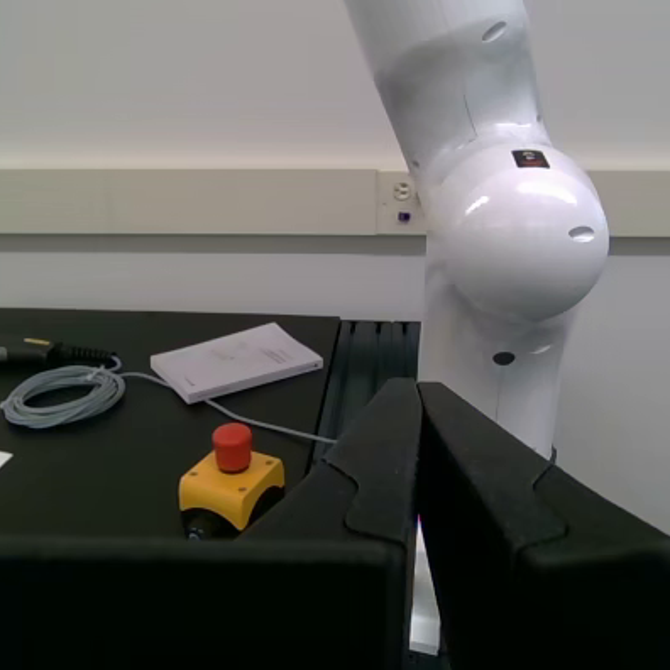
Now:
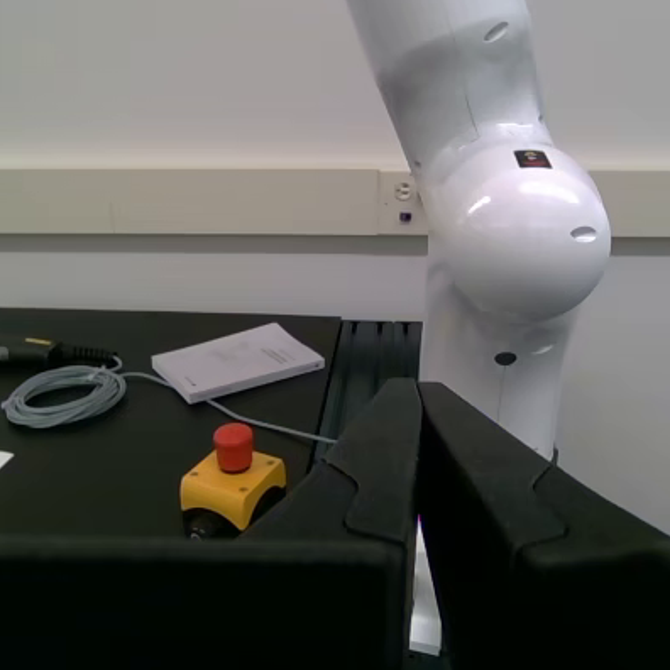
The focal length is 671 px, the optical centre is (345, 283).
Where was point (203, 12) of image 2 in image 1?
[164, 36]
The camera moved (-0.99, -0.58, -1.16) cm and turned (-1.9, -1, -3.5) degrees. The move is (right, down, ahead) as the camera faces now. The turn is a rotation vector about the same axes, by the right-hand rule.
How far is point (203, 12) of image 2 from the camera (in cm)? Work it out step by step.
Same point in image 1: (164, 36)
Lens distortion: small
Corrected for the turn = (164, 36) rotated by (1.9, 1, 3.5) degrees = (190, 1)
Parallax in x = 190 − 203 = -13 px
Pixels from centre = 190 − 345 = -155 px
Depth = (focal length × move right − pixels from centre × move ahead) ÷ parallax = (671 × (-0.99) − (-155) × (-1.16)) ÷ (-13) = (-664.29 − 179.8) ÷ (-13) = -844.09 ÷ (-13) = 64.9 cm
